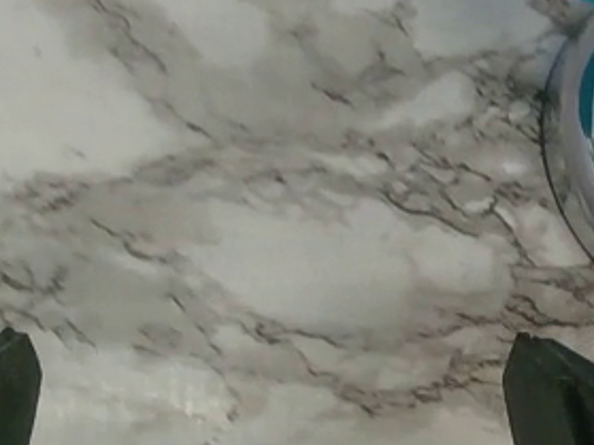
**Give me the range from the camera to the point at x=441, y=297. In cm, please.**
around 30.3 centimetres

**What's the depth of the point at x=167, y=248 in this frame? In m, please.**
around 0.295 metres

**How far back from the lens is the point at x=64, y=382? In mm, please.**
around 278 millimetres

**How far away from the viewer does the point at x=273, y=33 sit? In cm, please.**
around 32.3 centimetres

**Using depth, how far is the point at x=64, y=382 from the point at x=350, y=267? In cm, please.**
around 10.6 centimetres

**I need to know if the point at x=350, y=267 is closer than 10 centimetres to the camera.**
nope

